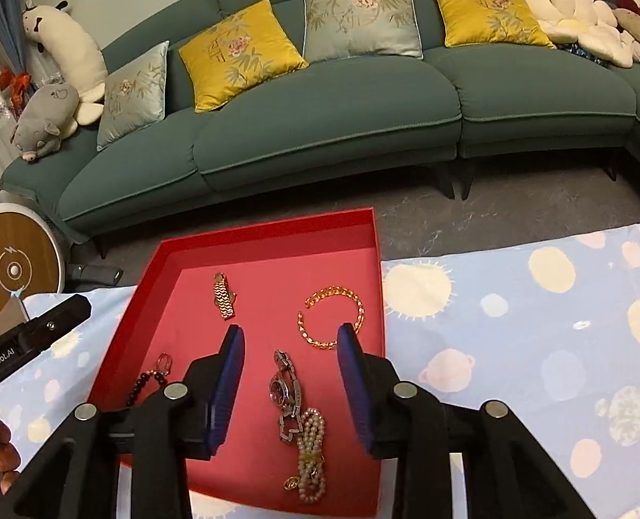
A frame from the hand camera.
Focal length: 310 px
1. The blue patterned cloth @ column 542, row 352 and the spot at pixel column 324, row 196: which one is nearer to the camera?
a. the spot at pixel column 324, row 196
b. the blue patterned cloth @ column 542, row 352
b
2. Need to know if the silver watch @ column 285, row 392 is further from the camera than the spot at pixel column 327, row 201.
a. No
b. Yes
a
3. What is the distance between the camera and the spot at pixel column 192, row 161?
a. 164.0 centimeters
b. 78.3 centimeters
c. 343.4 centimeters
b
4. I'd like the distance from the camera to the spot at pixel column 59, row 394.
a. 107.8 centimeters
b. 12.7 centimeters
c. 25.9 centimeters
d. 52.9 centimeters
c
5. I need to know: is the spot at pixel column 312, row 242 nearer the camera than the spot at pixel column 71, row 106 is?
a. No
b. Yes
b
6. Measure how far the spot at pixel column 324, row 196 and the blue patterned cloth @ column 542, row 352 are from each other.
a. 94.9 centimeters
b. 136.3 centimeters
a
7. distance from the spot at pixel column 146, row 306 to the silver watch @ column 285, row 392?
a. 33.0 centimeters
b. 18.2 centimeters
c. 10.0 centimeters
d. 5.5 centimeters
b
